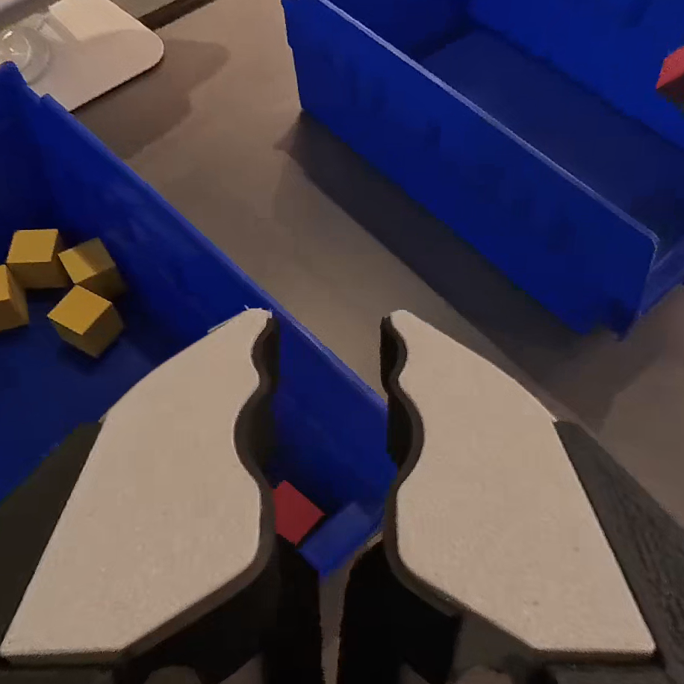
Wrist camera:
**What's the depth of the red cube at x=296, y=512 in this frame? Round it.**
I'd estimate 27 centimetres.

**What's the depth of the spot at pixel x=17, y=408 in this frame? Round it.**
I'd estimate 32 centimetres.

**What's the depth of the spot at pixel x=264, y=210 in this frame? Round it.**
I'd estimate 40 centimetres.

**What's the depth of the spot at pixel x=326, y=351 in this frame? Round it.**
I'd estimate 23 centimetres.

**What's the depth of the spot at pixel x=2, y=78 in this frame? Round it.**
I'd estimate 31 centimetres.

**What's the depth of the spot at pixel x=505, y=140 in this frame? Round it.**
I'd estimate 30 centimetres.

